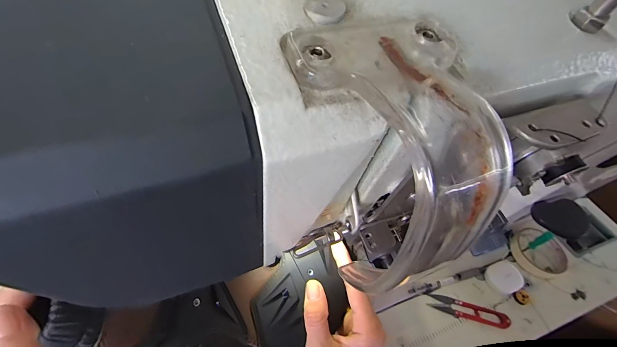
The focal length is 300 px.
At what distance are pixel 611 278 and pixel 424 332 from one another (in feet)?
1.178

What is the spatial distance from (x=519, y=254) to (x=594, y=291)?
0.433 feet

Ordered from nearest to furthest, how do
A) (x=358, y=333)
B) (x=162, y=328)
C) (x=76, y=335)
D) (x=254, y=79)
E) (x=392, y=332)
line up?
(x=254, y=79)
(x=76, y=335)
(x=162, y=328)
(x=358, y=333)
(x=392, y=332)

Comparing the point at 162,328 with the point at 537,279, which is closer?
the point at 162,328

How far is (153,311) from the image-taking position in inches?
7.82

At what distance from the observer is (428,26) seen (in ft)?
0.294

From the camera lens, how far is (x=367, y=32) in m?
0.086

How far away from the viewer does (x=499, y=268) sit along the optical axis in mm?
489

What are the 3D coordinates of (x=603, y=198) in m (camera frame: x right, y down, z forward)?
(1.118, 0.093, 1.139)

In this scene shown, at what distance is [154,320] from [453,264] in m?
0.448

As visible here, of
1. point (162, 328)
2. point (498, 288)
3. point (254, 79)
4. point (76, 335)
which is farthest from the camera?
point (498, 288)

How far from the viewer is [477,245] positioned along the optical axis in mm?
521

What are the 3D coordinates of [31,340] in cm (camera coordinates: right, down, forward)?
(-15.0, 9.1, 16.3)

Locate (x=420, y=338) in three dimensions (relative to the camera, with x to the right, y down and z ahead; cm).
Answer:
(16.2, 23.8, 43.4)

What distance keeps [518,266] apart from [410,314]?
214mm

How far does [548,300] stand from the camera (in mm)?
480

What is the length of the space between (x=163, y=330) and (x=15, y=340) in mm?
75

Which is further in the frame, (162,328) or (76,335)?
(162,328)

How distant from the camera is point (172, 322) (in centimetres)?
20.9

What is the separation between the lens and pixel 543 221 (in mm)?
323

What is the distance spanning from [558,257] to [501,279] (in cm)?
12.4

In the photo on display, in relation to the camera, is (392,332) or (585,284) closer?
(392,332)

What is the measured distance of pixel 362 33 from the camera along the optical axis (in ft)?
0.281
